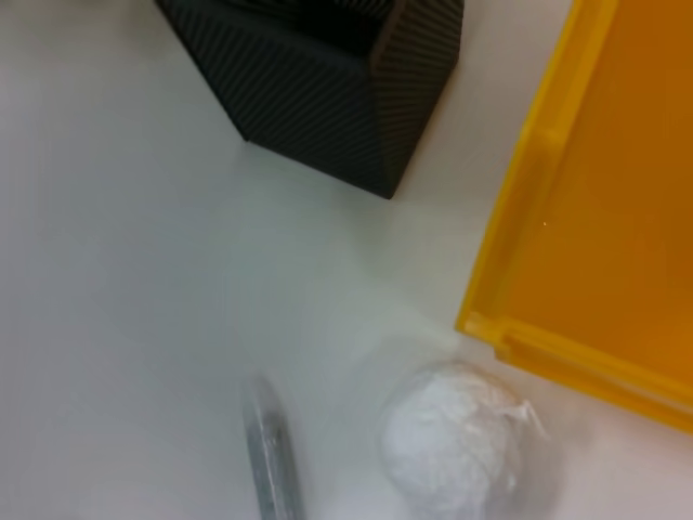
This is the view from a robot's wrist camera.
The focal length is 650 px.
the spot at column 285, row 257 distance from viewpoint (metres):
0.268
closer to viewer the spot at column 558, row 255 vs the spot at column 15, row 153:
spot at column 558, row 255
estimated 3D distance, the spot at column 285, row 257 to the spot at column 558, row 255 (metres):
0.108
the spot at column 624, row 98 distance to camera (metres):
0.269
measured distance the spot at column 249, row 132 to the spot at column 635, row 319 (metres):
0.166
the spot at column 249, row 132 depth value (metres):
0.268
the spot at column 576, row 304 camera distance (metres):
0.250
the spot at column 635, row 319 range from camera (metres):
0.246
